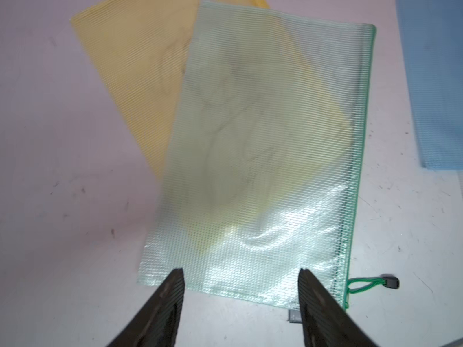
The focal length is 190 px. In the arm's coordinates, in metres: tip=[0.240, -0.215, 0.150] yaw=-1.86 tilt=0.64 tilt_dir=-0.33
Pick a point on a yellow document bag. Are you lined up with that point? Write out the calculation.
Yellow document bag: at (128, 75)
Where the gripper would land, going straight down: (235, 236)
Gap right in the image ≈ -0.142 m
Gap up in the image ≈ 0.194 m
Image right, in the arm's axes = (cos(yaw), sin(yaw)) = (cos(-1.86), sin(-1.86)) = (-0.285, -0.958)
Image up, in the arm's axes = (-sin(yaw), cos(yaw)) = (0.958, -0.285)
Move = gap right × image right + gap up × image up = -0.142 × (-0.285, -0.958) + 0.194 × (0.958, -0.285) = (0.226, 0.081) m
Goal = tip + move = (0.240, -0.215) + (0.226, 0.081) = (0.466, -0.134) m
Distance to move = √(0.226² + 0.081²) = 0.240 m
Lined up (within 0.02 m)? 0.240 ≥ 0.02, so no
